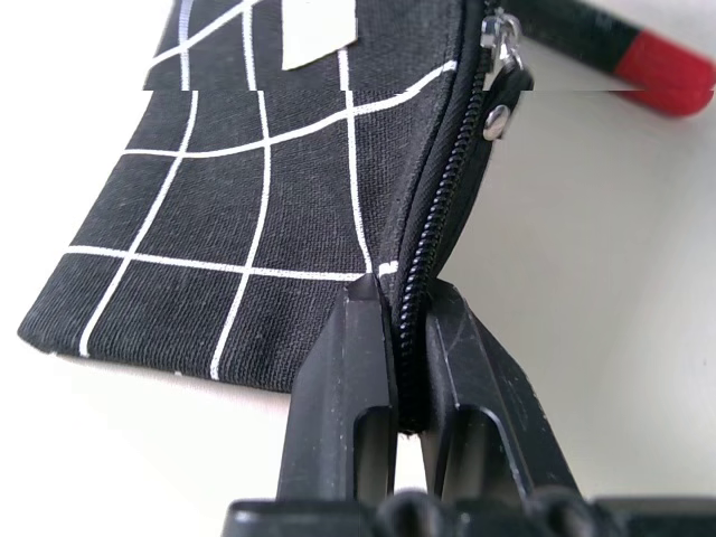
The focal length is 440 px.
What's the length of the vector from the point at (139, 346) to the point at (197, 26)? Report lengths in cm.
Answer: 12.4 cm.
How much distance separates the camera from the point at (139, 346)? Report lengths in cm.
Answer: 12.4 cm.
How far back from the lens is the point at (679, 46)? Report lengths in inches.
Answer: 7.4 in.
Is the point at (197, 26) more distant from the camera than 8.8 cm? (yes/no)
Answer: Yes.
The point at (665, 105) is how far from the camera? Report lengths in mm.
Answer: 182 mm.
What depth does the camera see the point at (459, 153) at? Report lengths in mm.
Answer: 79 mm.
